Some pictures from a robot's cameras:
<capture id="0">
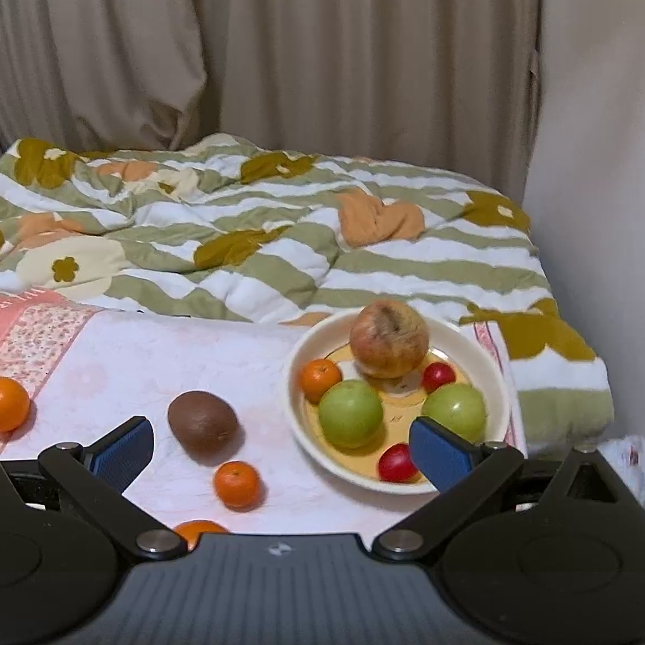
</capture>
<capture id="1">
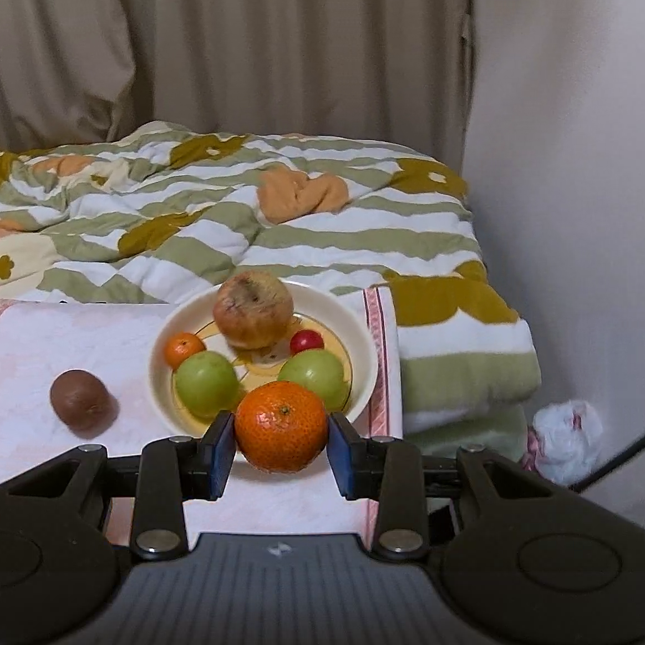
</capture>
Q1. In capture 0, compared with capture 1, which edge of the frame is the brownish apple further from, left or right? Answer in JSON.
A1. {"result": "left"}

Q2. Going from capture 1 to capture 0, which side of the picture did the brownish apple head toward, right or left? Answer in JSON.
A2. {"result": "right"}

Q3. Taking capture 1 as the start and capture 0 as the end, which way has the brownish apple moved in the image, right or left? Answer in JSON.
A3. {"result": "right"}

